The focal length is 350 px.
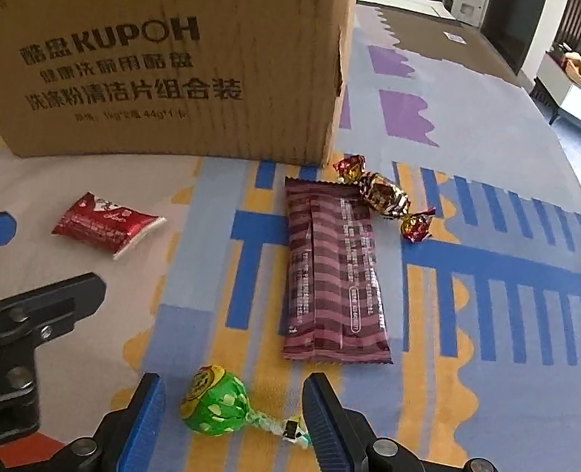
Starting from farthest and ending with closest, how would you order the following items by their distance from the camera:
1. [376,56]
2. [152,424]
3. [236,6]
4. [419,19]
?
[419,19] → [376,56] → [236,6] → [152,424]

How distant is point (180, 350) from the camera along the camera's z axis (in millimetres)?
135

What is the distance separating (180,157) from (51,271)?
0.100 metres

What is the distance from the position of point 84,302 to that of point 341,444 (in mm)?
103

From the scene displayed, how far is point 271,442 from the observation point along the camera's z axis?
11.7cm

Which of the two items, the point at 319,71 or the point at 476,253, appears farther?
the point at 476,253

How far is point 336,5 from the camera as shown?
0.112m

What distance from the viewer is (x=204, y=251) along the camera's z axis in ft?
0.535

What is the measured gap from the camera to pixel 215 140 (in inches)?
7.23

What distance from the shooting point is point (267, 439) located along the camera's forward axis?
0.118 metres

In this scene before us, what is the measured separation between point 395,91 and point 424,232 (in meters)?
0.145

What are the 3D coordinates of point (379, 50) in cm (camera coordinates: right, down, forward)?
(9.3, -18.4, 29.9)

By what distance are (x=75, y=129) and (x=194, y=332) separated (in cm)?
14.7

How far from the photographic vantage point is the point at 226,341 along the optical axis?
139mm

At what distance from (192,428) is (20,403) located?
0.211 ft

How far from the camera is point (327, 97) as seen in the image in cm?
15.2

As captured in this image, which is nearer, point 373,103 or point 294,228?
point 294,228

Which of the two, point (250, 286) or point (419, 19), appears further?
point (419, 19)

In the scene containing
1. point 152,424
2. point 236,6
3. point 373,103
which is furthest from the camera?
point 373,103

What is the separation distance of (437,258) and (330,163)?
0.080 meters

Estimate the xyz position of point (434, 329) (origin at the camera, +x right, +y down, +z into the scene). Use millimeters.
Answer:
(69, 41, 148)

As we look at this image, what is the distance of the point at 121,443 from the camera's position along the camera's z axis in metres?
0.066

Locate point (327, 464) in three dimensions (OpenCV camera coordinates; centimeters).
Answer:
(1.3, 6.3, 8.1)
